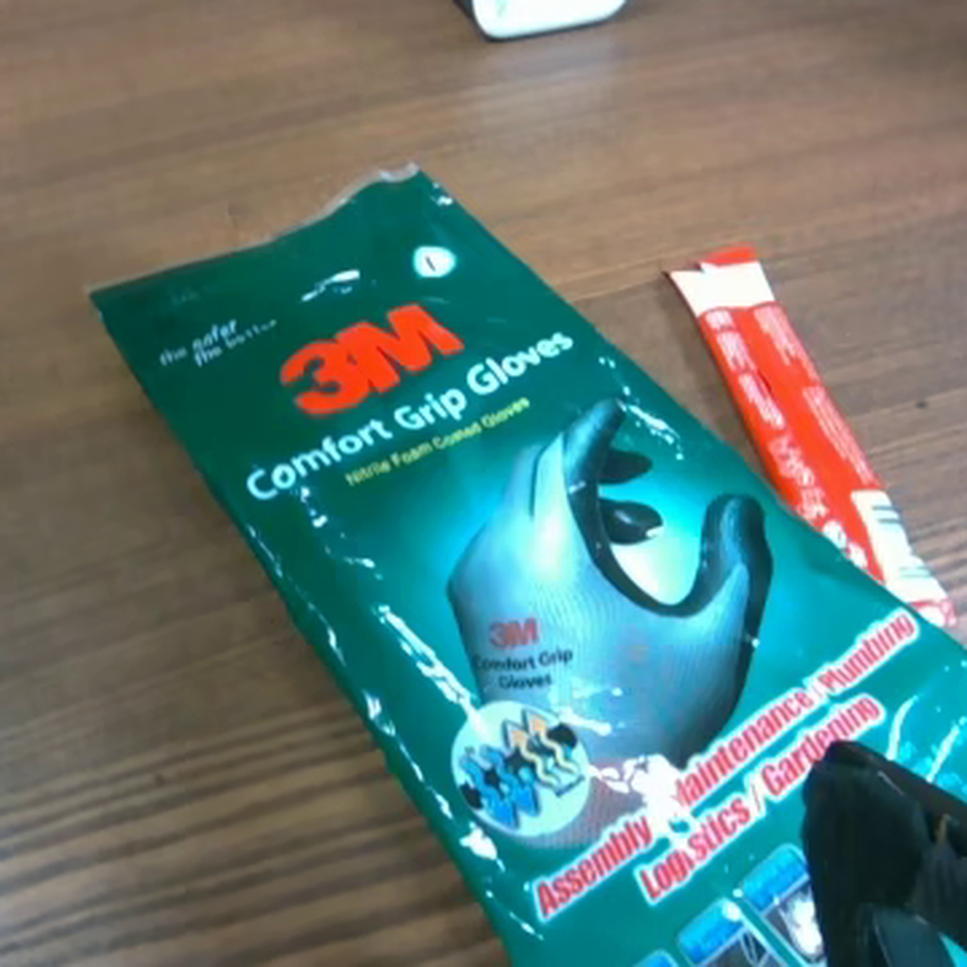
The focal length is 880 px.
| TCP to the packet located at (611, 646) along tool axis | 0.106 m |
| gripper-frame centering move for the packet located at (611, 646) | 0.062 m right and 0.059 m down |
